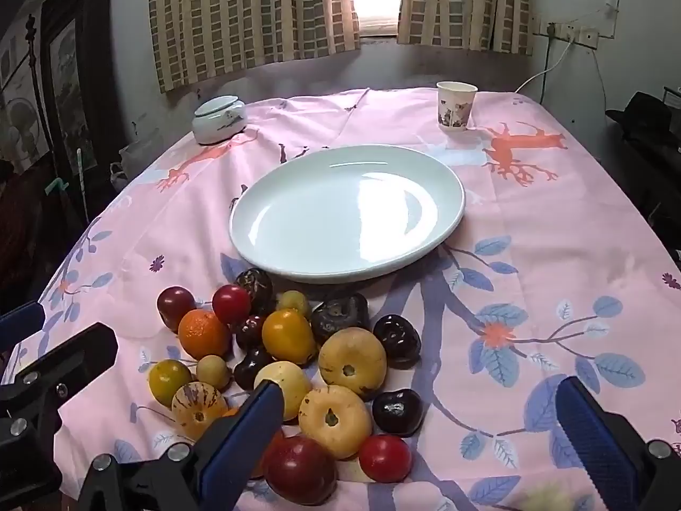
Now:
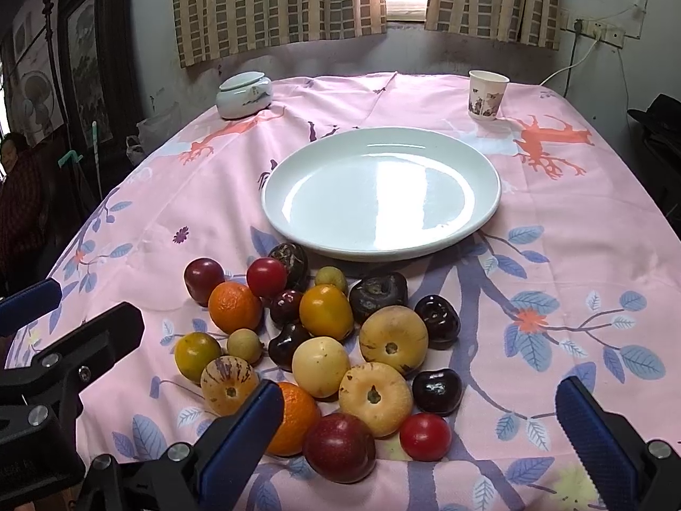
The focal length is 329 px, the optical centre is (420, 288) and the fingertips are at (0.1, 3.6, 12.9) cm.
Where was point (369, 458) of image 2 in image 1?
[326, 481]
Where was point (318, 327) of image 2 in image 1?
[279, 352]
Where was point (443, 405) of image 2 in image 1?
[403, 426]
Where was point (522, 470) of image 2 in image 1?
[486, 490]
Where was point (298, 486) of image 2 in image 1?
[261, 508]
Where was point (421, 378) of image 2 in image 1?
[380, 399]
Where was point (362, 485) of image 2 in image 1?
[323, 507]
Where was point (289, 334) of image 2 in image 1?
[252, 359]
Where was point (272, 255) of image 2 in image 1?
[237, 282]
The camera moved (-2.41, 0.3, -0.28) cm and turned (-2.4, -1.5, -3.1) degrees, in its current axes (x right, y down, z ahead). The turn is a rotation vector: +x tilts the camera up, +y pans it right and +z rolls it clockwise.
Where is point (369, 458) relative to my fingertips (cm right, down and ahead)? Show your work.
In image 1: (326, 481)
Lens distortion: too large to triangulate
Depth by eye ≈ 15.5 cm
Right of the camera ≈ -2.7 cm
Down from the camera ≈ 9.0 cm
Offset = (right, down, depth) - fingertips = (-2.7, 9.0, 15.5) - (0.1, 3.6, 12.9) = (-2.8, 5.4, 2.6) cm
Is that point where the fingertips would close? no
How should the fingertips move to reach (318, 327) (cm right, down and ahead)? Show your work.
In image 1: (279, 352)
Lens distortion: too large to triangulate
Depth by eye ≈ 22.2 cm
Right of the camera ≈ -7.2 cm
Down from the camera ≈ 2.8 cm
Offset = (right, down, depth) - fingertips = (-7.2, 2.8, 22.2) - (0.1, 3.6, 12.9) = (-7.3, -0.8, 9.3) cm
Is that point where the fingertips would close? no
